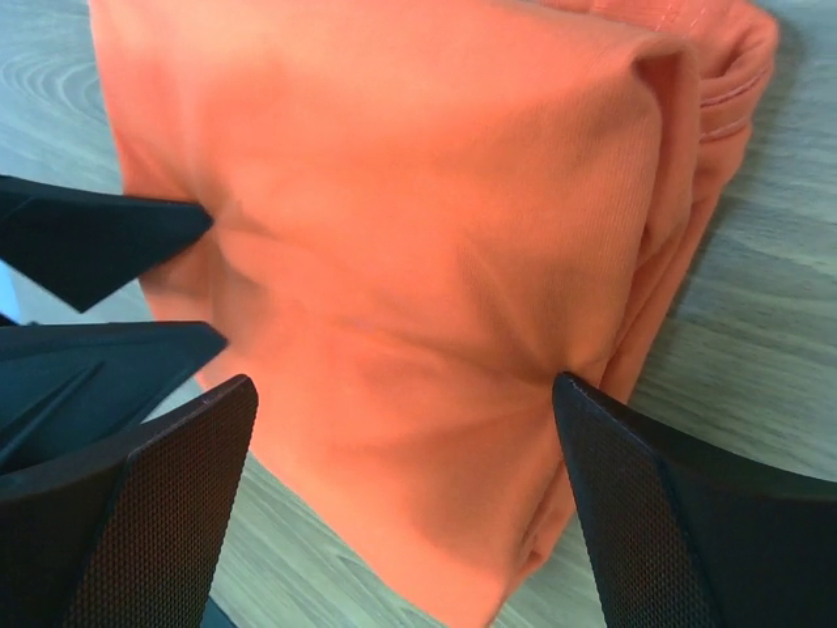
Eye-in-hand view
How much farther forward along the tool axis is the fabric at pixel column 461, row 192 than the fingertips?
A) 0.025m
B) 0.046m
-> A)
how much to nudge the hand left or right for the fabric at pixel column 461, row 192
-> Right 0.016m.
